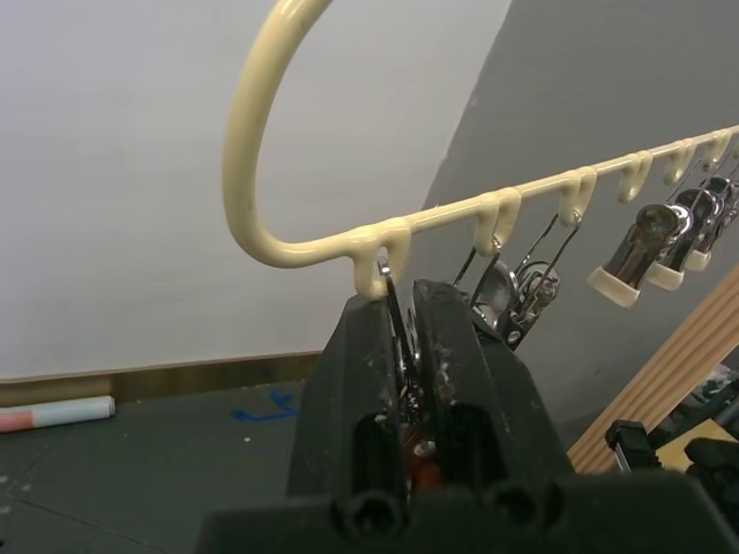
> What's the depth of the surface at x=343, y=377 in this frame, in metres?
0.070 m.
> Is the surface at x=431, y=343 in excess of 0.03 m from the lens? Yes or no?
Yes.
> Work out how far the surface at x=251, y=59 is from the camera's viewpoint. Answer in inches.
2.7 in.
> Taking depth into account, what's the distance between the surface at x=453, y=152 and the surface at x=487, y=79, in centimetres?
15.8 cm.
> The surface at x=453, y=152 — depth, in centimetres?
96.2 cm.
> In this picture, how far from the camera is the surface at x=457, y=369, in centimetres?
6.9 cm.
